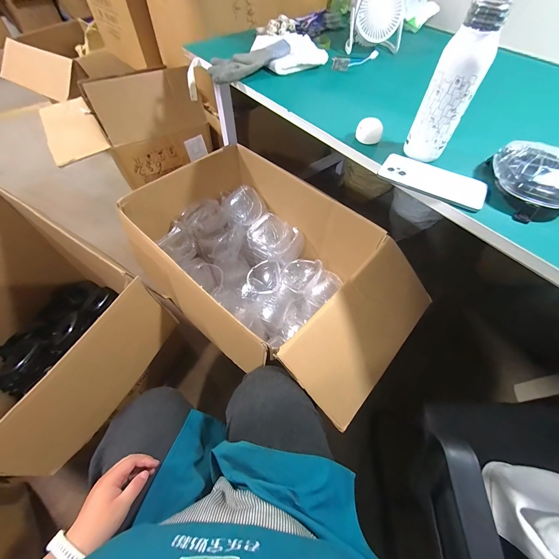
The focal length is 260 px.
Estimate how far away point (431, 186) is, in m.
0.424
